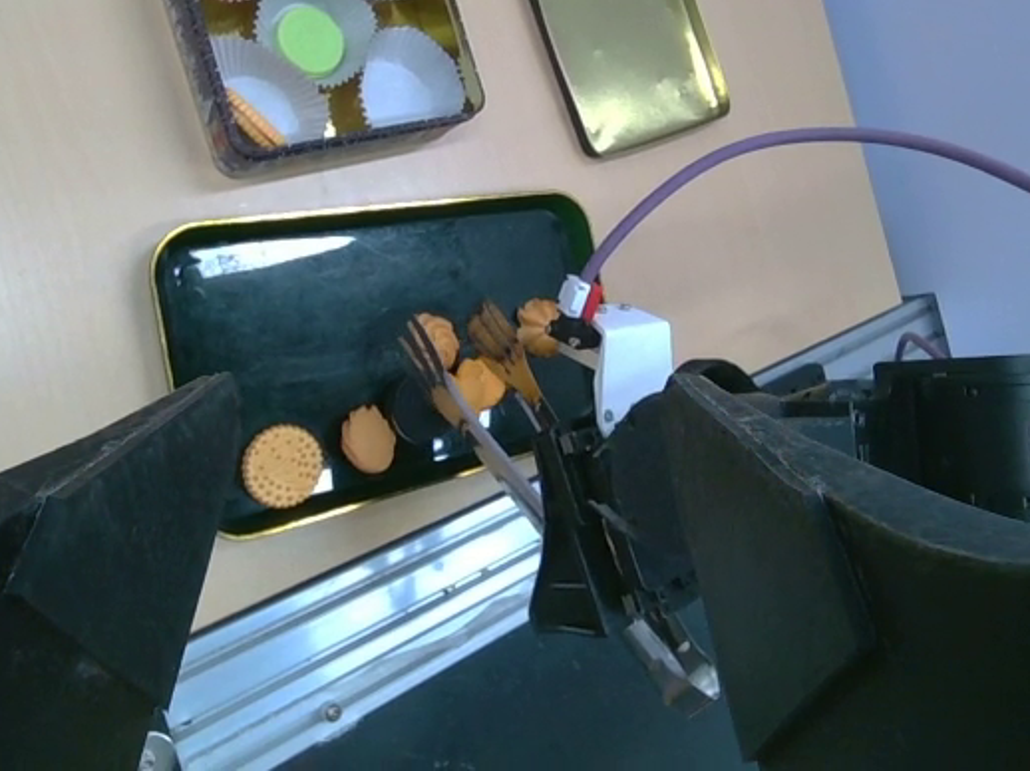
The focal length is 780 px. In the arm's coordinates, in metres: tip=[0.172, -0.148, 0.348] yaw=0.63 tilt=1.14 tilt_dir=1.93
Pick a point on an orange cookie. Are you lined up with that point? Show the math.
Orange cookie: pixel (366, 432)
Spot straight below the gripper: (169, 424)
Offset right in the image ~ 0.113 m
Offset up in the image ~ -0.004 m
Image right, in the arm's axes = (cos(yaw), sin(yaw)) = (cos(0.63), sin(0.63)) = (0.808, 0.589)
Image up, in the arm's axes = (-sin(yaw), cos(yaw)) = (-0.589, 0.808)
Move = offset right * image right + offset up * image up = 0.113 * (0.808, 0.589) + (-0.004) * (-0.589, 0.808) = (0.094, 0.063) m
New position = tip + move = (0.172, -0.148) + (0.094, 0.063) = (0.266, -0.085) m
Length of the move = sqrt(0.094**2 + 0.063**2) = 0.113 m
Lined up (within 0.02 m)? 0.113 >= 0.02, so no
